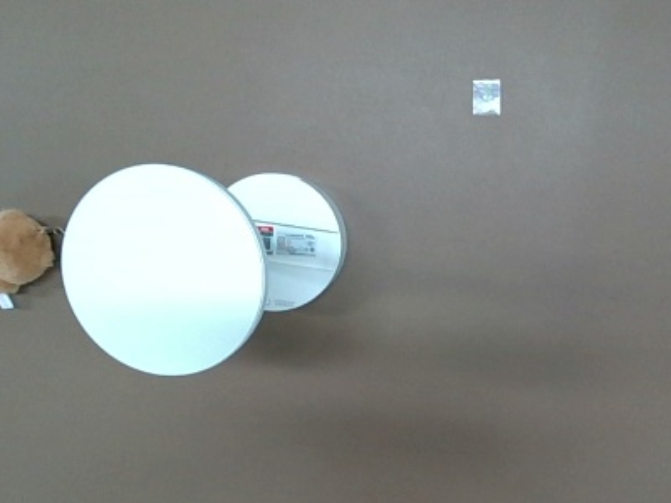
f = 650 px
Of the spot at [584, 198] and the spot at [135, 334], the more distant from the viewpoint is the spot at [584, 198].
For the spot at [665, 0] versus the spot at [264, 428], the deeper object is the spot at [264, 428].
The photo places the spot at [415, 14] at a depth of 56.3cm.
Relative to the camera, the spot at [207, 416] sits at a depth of 62.1cm.
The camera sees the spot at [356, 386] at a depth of 59.9cm.
